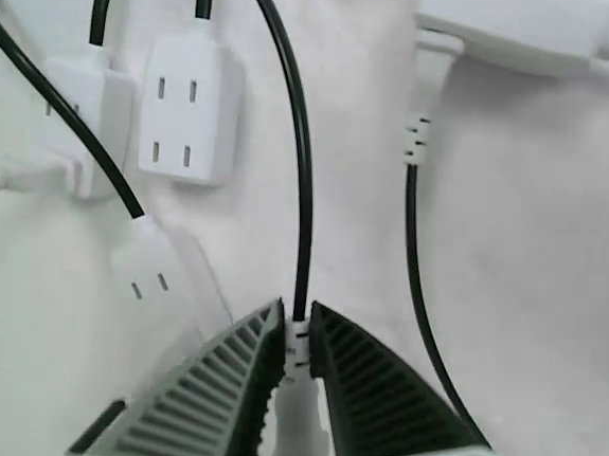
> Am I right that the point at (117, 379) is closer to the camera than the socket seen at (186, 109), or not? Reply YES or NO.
NO
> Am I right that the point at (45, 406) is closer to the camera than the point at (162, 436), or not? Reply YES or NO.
NO
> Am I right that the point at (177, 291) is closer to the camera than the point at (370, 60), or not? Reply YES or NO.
NO
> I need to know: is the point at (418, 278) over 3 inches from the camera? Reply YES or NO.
YES
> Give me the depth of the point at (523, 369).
6.2 inches
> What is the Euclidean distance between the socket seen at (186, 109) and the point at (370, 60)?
2.2 inches
